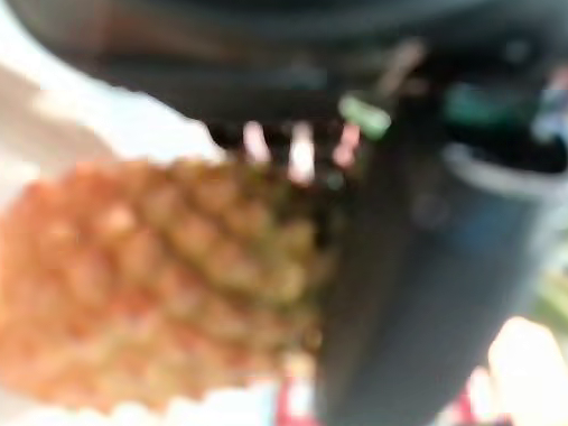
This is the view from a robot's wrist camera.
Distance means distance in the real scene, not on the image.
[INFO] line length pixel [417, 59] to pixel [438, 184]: 20 mm
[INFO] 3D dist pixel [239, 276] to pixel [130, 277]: 29 mm
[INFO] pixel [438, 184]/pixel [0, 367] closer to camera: pixel [438, 184]
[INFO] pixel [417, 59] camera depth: 53 mm
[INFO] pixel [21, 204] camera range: 151 mm
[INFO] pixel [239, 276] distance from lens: 86 mm
